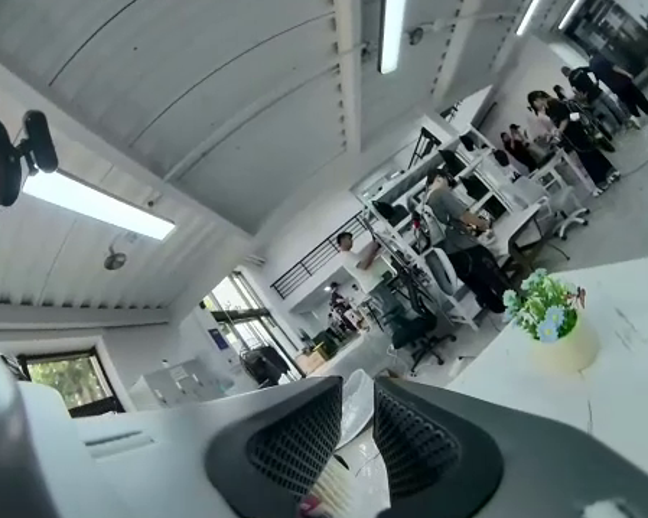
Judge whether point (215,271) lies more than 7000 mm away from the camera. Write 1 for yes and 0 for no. 0
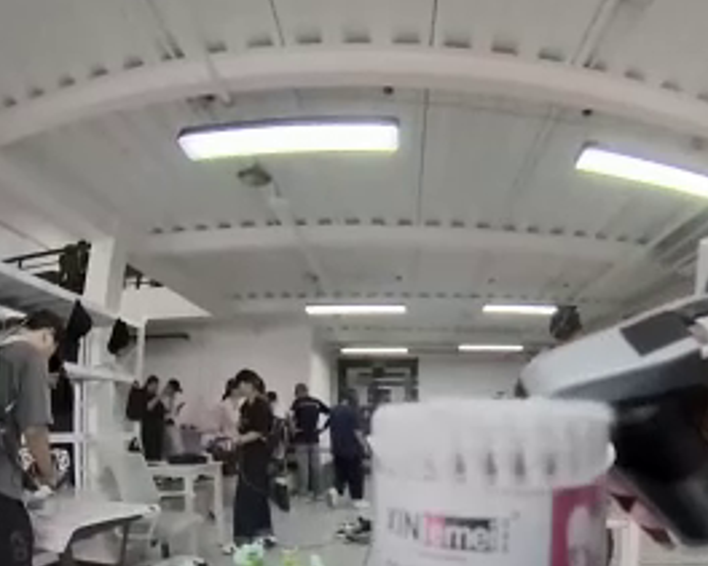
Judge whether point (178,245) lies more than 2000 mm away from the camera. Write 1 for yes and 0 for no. 1
